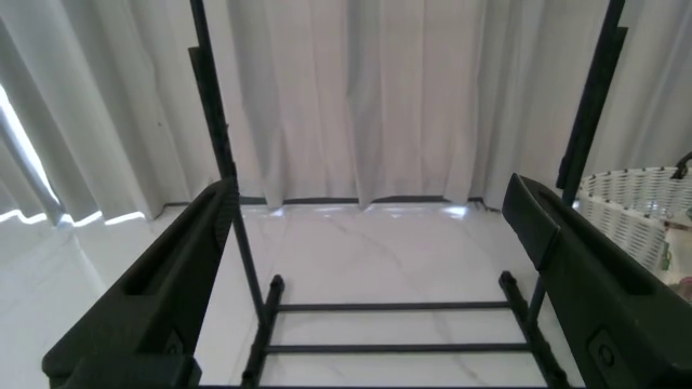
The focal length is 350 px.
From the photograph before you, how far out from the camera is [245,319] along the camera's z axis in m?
1.04

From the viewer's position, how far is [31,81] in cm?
125.5

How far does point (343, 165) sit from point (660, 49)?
117.2cm

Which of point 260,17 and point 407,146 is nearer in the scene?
point 260,17

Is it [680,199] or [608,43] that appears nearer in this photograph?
[608,43]

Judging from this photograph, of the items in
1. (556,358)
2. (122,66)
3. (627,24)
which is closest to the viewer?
(556,358)

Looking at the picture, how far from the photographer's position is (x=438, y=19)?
1.22 meters

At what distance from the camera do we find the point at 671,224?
0.54m

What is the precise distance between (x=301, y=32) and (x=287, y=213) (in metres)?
0.73

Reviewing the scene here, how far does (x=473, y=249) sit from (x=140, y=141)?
1397mm

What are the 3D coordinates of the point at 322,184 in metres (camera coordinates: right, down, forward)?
(-0.095, -0.054, 1.566)

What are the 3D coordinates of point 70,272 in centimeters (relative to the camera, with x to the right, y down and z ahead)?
(-98.9, 27.7, 124.8)

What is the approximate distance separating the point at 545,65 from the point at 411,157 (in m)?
0.58

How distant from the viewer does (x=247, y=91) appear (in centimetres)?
133.7

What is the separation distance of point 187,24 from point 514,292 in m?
1.41

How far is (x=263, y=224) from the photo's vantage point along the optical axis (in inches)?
58.33

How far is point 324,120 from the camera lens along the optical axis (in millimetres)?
1429

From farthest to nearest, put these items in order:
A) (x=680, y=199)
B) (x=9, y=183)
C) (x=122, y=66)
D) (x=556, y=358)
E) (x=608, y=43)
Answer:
(x=9, y=183), (x=122, y=66), (x=556, y=358), (x=680, y=199), (x=608, y=43)

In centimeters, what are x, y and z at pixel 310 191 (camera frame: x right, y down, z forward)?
(-14.9, -2.0, 157.8)

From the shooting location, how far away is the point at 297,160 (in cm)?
152.1

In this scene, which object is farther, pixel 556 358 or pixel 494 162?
pixel 494 162

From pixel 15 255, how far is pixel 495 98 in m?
1.94

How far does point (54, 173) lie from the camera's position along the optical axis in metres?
1.42
